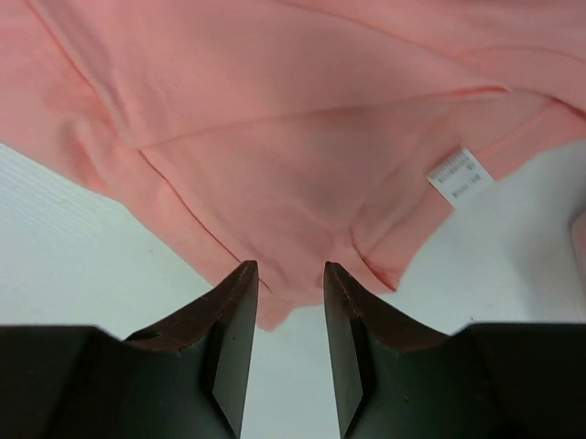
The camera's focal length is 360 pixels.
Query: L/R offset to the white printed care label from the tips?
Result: Right 0.091 m
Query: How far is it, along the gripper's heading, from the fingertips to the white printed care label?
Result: 0.061 m
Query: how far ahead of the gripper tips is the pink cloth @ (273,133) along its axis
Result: 0.073 m
